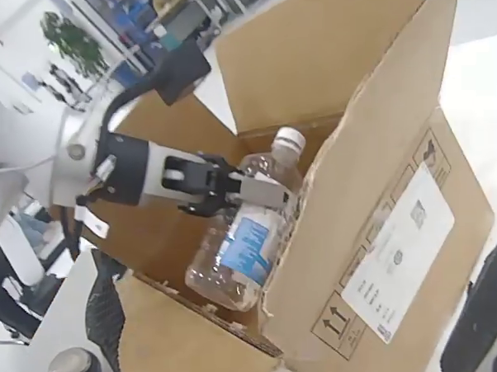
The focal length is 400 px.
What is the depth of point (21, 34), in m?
5.024
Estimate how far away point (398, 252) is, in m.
0.286
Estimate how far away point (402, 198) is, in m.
0.275
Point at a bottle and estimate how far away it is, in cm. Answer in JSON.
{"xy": [236, 256], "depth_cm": 34.0}
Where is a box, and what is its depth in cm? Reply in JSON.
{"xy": [343, 62], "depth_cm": 37.6}
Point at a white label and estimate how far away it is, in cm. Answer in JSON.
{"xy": [390, 274], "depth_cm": 28.5}
